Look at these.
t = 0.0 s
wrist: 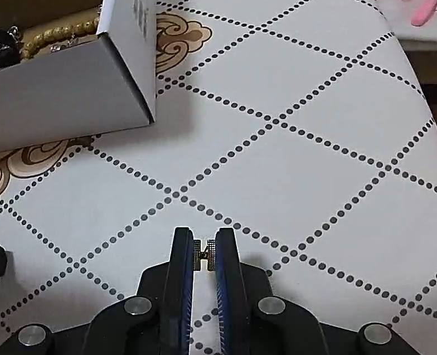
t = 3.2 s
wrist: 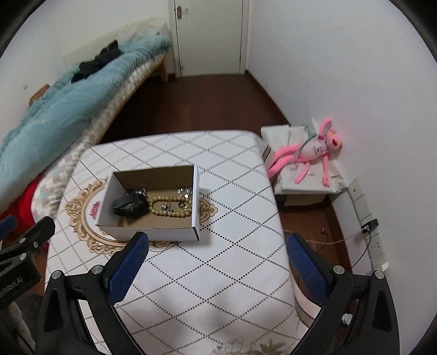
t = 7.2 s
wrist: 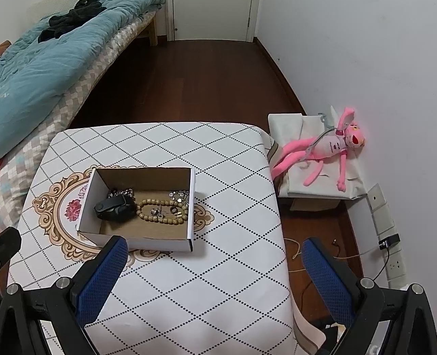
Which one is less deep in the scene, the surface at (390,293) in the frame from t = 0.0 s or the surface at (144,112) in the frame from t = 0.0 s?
the surface at (390,293) in the frame from t = 0.0 s

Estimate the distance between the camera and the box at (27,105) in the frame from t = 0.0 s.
150 mm

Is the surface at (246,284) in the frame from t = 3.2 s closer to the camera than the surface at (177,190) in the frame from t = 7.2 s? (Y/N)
Y

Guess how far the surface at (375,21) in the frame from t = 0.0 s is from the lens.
190 mm

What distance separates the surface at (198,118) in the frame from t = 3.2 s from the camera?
1277 mm

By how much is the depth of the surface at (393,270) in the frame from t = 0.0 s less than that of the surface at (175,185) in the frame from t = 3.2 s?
200 mm

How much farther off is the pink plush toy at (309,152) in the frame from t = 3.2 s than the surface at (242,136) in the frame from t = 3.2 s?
245 mm

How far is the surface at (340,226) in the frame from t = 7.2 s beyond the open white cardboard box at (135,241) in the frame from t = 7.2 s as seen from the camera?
534 mm

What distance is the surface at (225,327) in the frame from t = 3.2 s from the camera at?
201 mm

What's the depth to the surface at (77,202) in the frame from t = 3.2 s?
329 mm

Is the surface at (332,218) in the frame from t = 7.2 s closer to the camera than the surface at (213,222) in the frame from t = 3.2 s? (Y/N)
N

